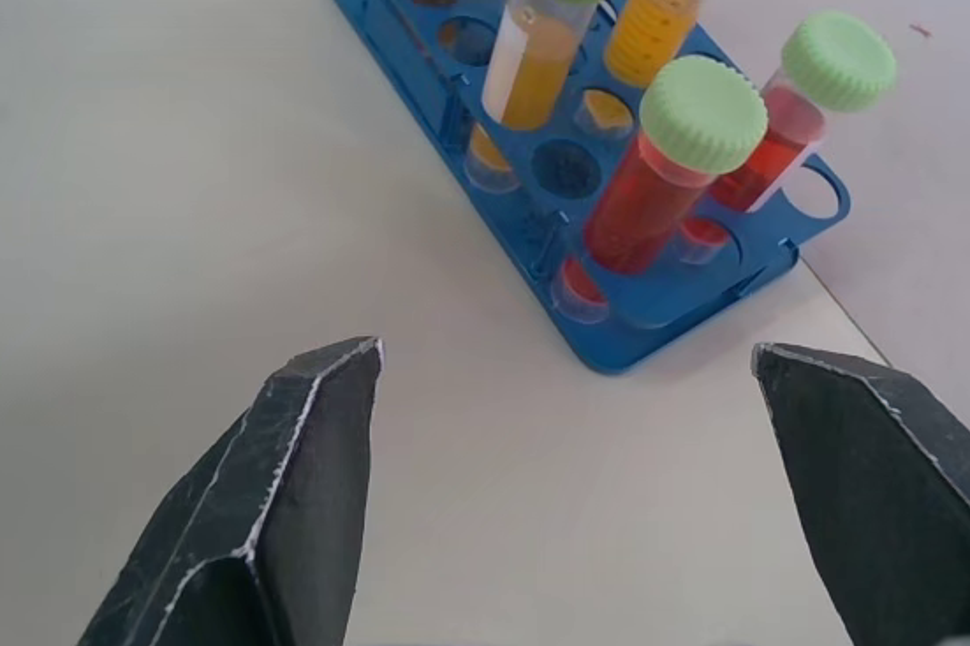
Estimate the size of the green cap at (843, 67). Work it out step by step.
True size ~ 3.4 cm
Edge pixels: (800, 24), (875, 99)
Apparent size = sqrt((875 - 800)**2 + (99 - 24)**2) = 106 px
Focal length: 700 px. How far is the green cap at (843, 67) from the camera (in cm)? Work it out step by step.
Distance = focal length * true size / apparent size = 700 * 3.4 / 106 = 22.5 cm
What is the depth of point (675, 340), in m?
0.290
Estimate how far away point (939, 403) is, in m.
0.072
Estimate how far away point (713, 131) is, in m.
0.185
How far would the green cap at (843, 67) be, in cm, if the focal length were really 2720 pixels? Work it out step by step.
Distance = focal length * true size / apparent size = 2720 * 3.4 / 106 = 87.2 cm
